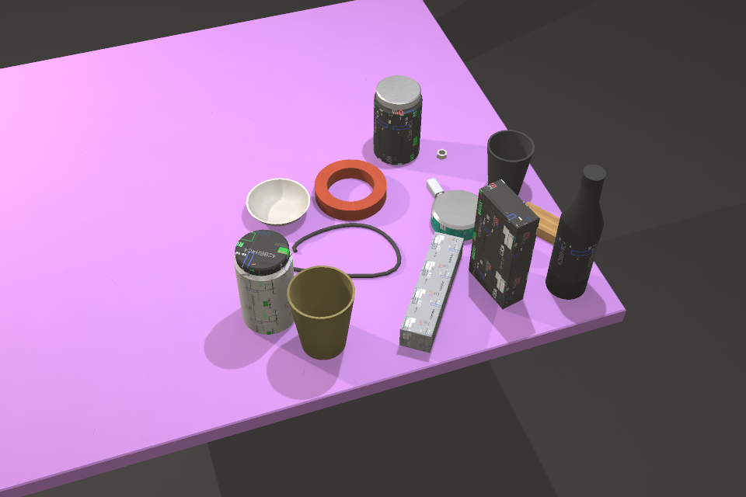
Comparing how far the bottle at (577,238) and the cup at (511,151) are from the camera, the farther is the cup.
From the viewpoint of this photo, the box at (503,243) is 1.29 meters away.
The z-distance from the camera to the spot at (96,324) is 1.35 meters.
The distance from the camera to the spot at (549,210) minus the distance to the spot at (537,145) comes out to -1.27 meters.
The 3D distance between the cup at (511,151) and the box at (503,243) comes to 0.27 meters.
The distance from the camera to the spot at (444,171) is 1.56 meters.
